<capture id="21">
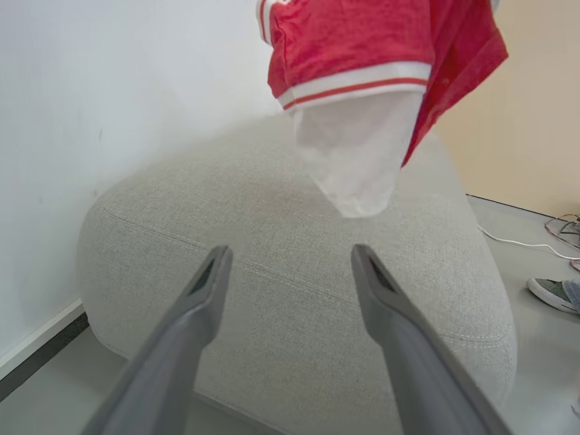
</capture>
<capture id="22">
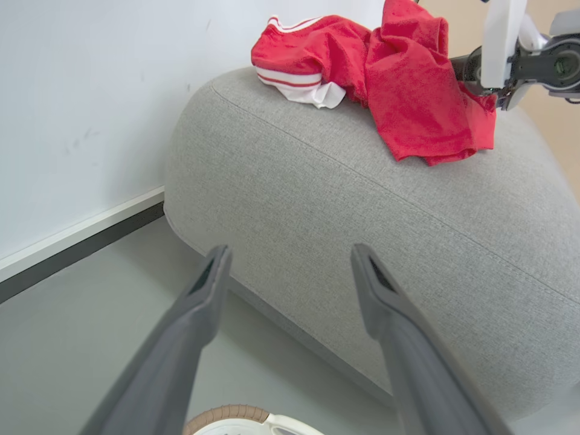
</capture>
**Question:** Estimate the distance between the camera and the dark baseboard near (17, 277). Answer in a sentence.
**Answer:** The dark baseboard near (17, 277) appears at a camera distance of 39.5 centimeters.

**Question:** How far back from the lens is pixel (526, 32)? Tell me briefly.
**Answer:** The camera sees pixel (526, 32) at a depth of 24.9 centimeters.

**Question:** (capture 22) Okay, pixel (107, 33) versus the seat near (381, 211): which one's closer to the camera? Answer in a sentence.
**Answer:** For pixel (107, 33) versus the seat near (381, 211), closer to the camera is the seat near (381, 211).

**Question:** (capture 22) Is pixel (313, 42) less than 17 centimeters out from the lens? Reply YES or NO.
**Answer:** NO

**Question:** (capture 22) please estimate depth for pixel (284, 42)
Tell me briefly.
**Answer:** The range from the camera to pixel (284, 42) is 35.7 centimeters.

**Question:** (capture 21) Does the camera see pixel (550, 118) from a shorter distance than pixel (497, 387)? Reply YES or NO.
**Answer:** NO

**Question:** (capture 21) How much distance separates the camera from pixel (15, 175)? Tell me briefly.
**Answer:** The camera is separated from pixel (15, 175) by 37.3 centimeters.

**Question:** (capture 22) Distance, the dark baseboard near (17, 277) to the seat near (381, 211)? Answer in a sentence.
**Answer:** Taking depth into account, the dark baseboard near (17, 277) and the seat near (381, 211) are 49.8 centimeters apart.

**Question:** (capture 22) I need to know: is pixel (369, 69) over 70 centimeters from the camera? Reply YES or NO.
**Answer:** NO

